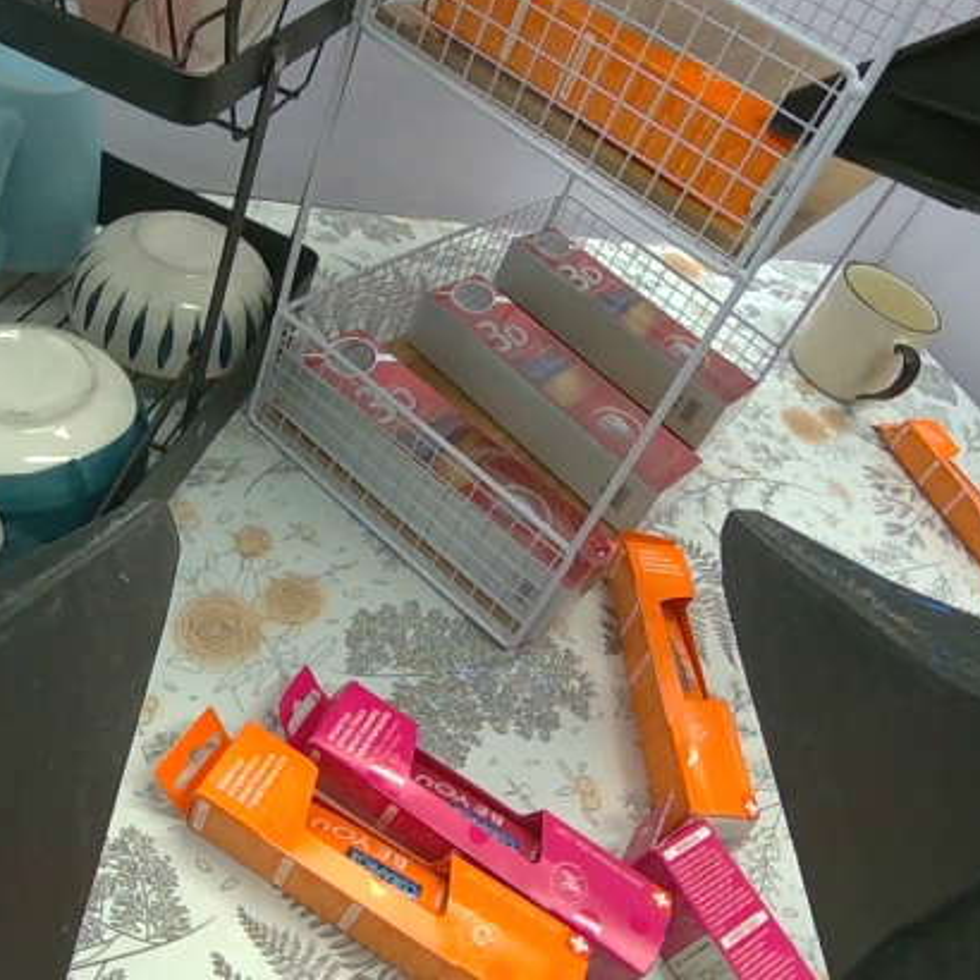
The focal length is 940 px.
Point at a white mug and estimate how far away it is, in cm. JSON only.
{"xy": [864, 335], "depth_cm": 73.8}
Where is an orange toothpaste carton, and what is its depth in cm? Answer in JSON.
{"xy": [694, 754], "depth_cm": 42.9}
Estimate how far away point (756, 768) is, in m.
0.481
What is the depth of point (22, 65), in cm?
47.4
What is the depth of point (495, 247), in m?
0.732
